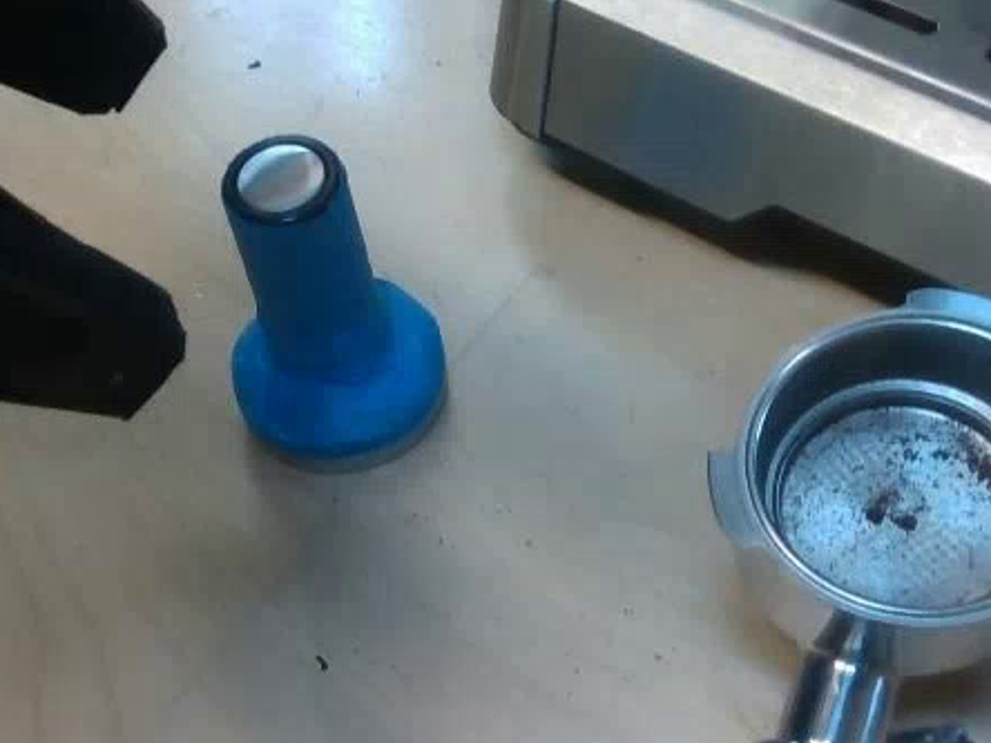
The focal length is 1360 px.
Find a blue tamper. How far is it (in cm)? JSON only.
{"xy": [338, 362], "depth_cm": 30.3}
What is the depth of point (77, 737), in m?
0.292
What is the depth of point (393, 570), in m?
0.305
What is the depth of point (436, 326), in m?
0.325
